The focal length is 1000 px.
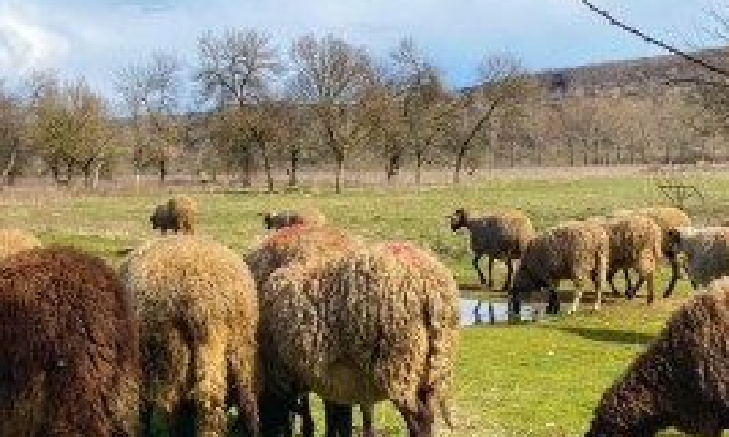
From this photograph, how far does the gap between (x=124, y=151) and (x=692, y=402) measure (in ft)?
244

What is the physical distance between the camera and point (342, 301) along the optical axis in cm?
849

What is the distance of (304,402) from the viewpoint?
405 inches

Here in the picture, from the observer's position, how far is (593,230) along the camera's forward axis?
75.2 ft

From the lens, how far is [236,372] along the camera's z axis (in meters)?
8.42

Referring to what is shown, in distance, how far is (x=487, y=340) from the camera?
1789cm

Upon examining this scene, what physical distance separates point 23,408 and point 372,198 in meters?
53.4

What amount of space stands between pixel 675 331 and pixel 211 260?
4.19m

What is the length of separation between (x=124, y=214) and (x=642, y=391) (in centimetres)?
4129

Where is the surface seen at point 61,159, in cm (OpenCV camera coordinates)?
(-2243, -426, 7420)

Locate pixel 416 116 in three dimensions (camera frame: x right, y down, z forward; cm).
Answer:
(383, -747, 7442)

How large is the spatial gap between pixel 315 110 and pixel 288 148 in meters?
3.48

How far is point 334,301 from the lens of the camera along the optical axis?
8.54m

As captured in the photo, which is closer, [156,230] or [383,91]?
[156,230]

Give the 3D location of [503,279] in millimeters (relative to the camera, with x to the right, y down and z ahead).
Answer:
(4072, 1821, 29077)

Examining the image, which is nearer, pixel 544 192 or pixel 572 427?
pixel 572 427

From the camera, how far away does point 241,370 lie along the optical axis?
844 centimetres

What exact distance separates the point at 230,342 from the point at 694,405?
4.05 metres

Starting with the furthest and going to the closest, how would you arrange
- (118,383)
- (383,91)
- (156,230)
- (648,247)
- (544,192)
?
(383,91)
(544,192)
(156,230)
(648,247)
(118,383)

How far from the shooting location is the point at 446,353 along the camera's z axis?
27.6ft

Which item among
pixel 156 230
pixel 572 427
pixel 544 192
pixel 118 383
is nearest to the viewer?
pixel 118 383

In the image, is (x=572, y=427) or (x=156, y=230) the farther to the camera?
(x=156, y=230)

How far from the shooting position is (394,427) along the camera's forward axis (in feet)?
36.0
